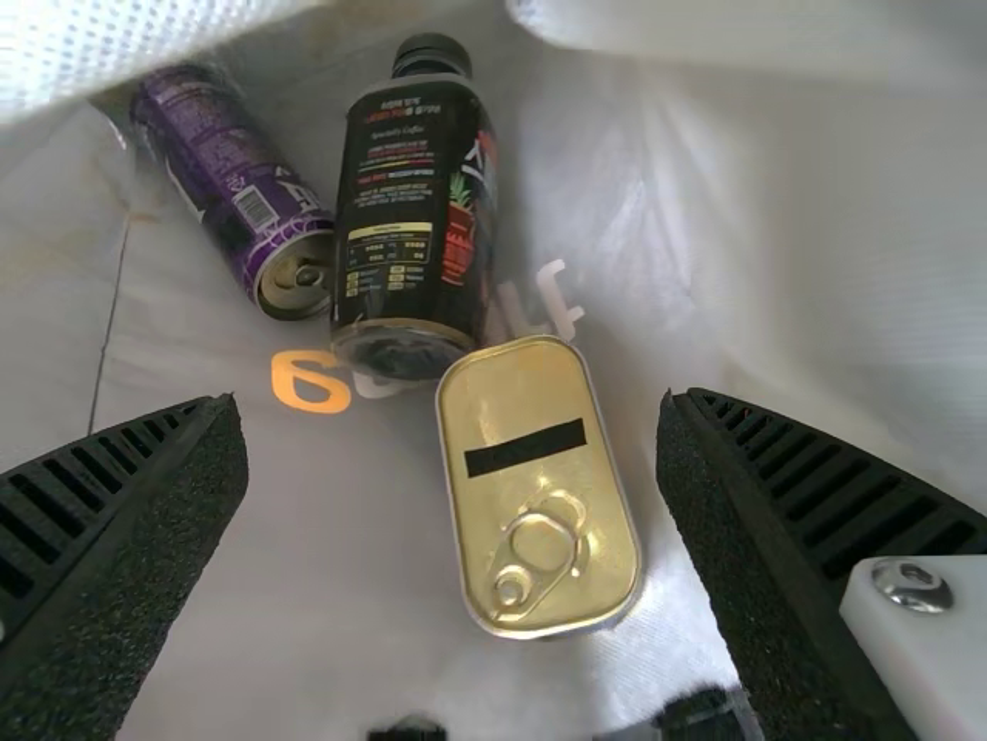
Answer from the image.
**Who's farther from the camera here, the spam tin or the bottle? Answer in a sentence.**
Of the spam tin and the bottle, the one with the larger depth is the bottle.

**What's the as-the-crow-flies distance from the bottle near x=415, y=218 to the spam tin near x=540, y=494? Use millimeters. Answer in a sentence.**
As the crow flies, the bottle to the spam tin is 119 millimetres.

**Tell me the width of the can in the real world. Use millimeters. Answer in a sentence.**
The width across the can works out to 55 millimetres.

